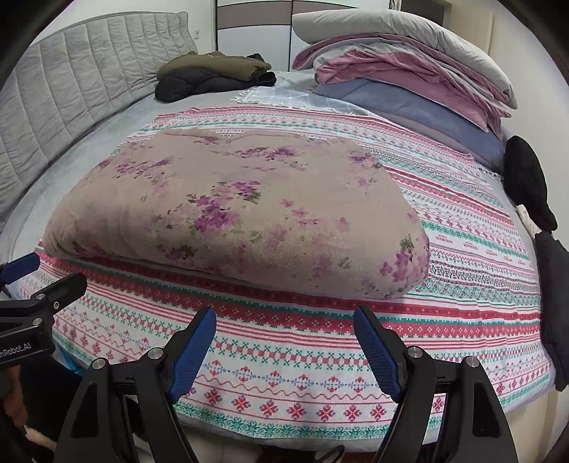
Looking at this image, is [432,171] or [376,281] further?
[432,171]

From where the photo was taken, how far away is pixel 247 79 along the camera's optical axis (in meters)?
0.769

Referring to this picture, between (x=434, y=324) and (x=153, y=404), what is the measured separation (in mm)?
305

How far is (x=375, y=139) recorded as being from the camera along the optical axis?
0.499 metres

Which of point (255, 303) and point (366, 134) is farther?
point (366, 134)

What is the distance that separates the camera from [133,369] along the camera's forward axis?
0.218 feet

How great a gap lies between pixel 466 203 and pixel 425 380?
50.8cm

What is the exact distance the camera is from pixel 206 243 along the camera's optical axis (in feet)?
0.656

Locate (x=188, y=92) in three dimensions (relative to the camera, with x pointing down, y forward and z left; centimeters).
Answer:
(-69.7, 73.5, 43.5)

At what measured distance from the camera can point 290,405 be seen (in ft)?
0.598

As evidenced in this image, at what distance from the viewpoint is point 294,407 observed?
18.1 centimetres

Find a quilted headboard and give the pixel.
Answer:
(82, 81)

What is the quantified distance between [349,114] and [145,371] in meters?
0.760

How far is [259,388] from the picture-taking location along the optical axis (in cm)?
19.2

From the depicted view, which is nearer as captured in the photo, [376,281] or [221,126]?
[376,281]

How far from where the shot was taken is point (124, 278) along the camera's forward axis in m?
0.248

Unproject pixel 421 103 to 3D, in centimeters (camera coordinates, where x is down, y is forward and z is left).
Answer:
(-50.2, 53.0, -47.8)

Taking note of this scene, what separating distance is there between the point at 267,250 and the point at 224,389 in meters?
0.154
